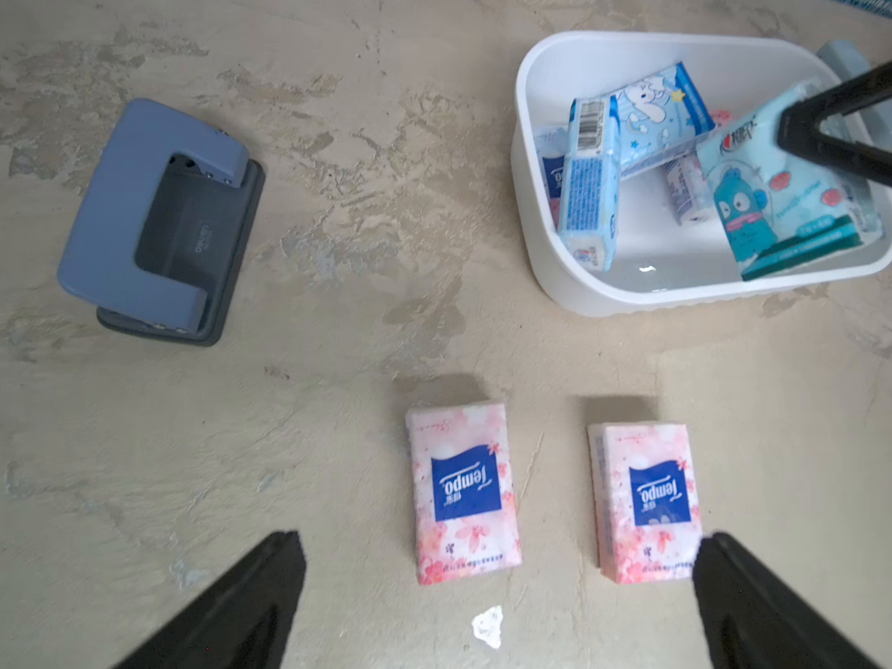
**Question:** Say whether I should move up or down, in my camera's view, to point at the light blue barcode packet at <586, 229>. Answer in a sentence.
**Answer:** Shift up, then it points at the light blue barcode packet at <586, 229>.

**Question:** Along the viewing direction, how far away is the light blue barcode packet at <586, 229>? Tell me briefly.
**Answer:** Maybe 202 mm.

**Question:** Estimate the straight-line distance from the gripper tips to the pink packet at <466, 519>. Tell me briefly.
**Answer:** 109 mm.

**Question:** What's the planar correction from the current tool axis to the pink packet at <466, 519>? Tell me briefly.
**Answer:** Move 17 mm left and 80 mm down.

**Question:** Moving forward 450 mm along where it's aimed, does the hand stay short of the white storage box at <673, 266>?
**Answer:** Nope.

